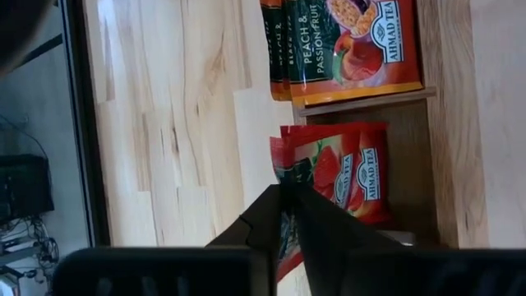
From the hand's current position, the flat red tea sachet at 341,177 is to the right.
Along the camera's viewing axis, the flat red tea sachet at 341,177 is 0.144 m out.
